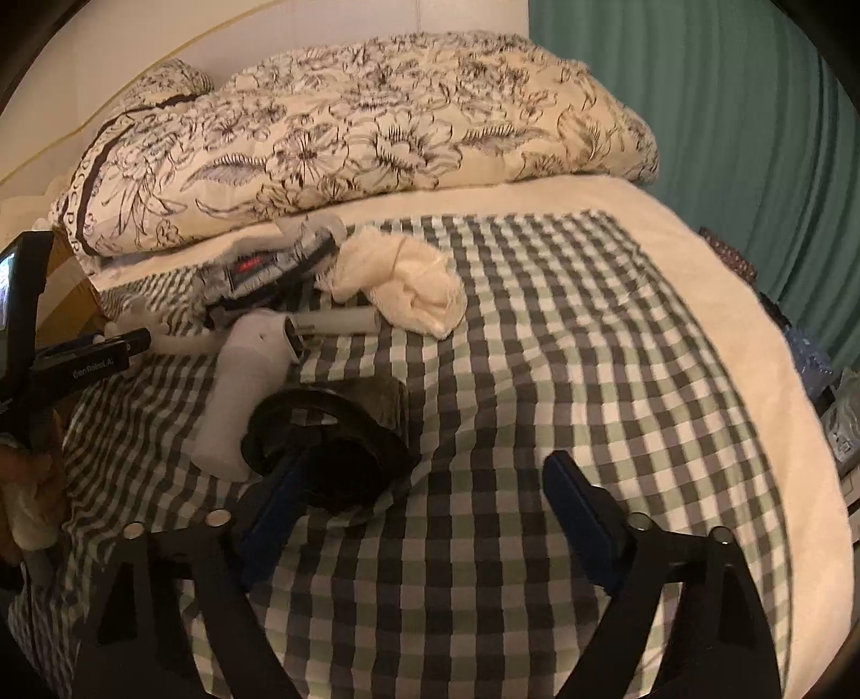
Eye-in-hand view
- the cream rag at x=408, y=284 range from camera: 18.6 centimeters
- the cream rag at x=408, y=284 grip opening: 5.1 centimeters
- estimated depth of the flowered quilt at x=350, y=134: 31.8 centimeters
